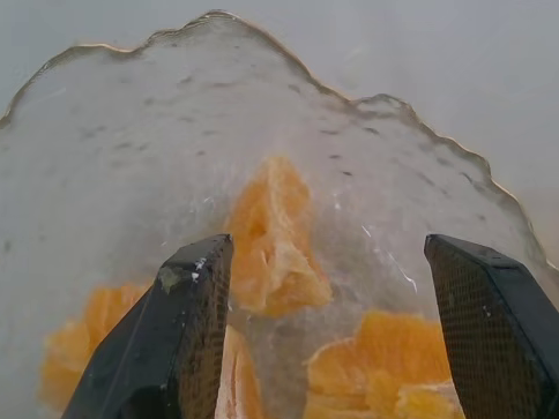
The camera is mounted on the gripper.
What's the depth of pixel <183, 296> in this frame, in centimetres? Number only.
7.3
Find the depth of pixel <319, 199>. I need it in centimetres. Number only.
16.9
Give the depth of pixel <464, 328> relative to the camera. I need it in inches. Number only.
3.3
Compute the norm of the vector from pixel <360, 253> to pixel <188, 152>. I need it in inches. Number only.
2.9
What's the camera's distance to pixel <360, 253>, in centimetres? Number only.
16.3
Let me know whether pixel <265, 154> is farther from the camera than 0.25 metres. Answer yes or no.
No.
